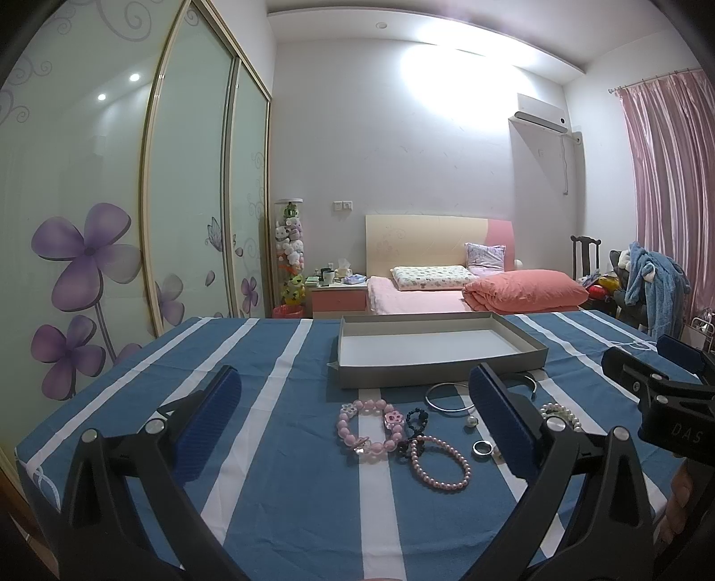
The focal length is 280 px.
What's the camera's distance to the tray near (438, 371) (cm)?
34.3 cm
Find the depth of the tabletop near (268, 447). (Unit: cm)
23.5 cm
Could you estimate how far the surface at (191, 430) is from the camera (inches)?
2.6 in
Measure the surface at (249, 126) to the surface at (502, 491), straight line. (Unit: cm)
234.1 cm
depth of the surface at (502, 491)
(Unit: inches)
6.5 in
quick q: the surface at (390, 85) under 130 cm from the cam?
no
